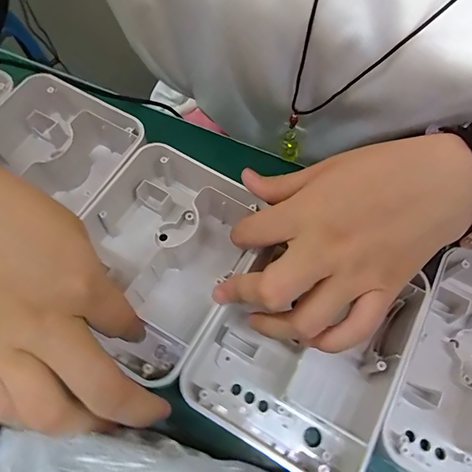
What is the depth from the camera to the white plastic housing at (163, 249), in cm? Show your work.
Opposite edges: (238, 183), (118, 364)
True size parallel to the image plane ≈ 13.6 cm
Size in the image = √((238 − 118)² + (364 − 183)²) = 217 px
Focal length ≈ 380 px
Distance = focal length × true size ÷ size in the image = 380 × 13.6 ÷ 217 = 23.8 cm
